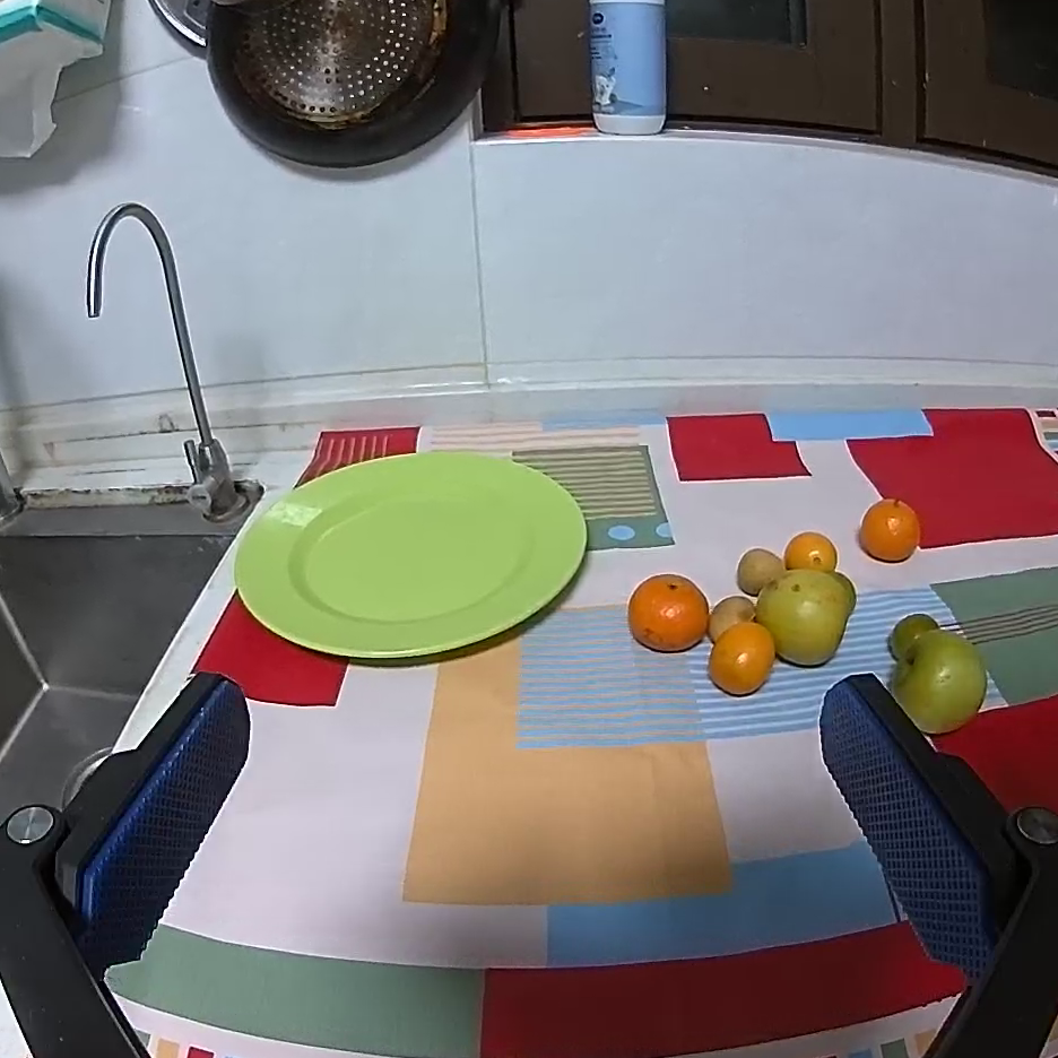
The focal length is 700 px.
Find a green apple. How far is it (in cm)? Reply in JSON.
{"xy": [941, 684], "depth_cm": 26.5}
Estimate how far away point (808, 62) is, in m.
0.506
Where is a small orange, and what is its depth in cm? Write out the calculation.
Position in the image: (670, 613)
Opposite edges: (627, 613), (708, 613)
Size in the image = 708 − 627 = 81 px
True size ≈ 4.1 cm
Depth = focal length × true size / size in the image = 700 × 4.1 / 81 = 35.4 cm
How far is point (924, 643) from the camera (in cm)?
28.2
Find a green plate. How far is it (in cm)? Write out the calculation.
Position in the image: (414, 552)
Opposite edges: (235, 568), (586, 543)
Size in the image = √((586 − 235)² + (568 − 543)²) = 352 px
True size ≈ 21.7 cm
Depth = focal length × true size / size in the image = 700 × 21.7 / 352 = 43.2 cm
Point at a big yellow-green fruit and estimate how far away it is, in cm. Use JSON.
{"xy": [803, 608], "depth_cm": 31.8}
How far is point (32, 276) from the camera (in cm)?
52.4
